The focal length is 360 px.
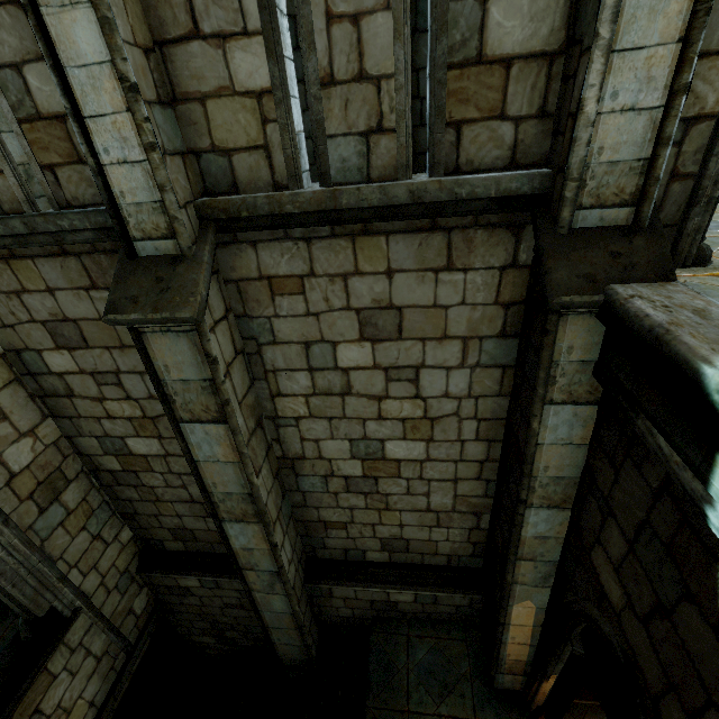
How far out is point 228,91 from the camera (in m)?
2.89

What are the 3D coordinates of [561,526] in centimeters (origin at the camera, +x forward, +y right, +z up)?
(389, 218, -180)

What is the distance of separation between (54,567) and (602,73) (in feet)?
26.4

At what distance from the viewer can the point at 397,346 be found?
3918 mm

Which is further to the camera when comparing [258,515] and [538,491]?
[258,515]

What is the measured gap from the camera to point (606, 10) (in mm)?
2127

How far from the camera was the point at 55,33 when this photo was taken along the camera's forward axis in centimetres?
248

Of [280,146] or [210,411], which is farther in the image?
[210,411]

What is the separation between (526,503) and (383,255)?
295cm

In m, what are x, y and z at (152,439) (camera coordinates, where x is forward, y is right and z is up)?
(5.15, -2.97, -1.15)

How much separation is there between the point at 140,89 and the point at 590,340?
3941 millimetres

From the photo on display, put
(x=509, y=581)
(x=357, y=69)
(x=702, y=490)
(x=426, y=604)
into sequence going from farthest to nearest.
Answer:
(x=426, y=604), (x=509, y=581), (x=357, y=69), (x=702, y=490)

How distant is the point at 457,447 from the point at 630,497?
6.71 feet

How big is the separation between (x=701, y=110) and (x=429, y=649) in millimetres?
7632

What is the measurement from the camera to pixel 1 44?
288 cm

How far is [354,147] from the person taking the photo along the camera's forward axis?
3012 mm

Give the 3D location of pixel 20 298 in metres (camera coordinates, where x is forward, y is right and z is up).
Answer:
(4.10, -3.86, 0.70)

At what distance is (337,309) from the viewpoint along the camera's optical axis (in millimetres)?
3768

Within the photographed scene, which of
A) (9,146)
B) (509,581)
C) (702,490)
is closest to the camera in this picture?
(702,490)

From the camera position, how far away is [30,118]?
316cm

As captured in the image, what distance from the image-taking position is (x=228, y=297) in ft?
12.5

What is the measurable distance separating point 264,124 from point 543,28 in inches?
85.0

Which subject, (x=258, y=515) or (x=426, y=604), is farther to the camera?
(x=426, y=604)
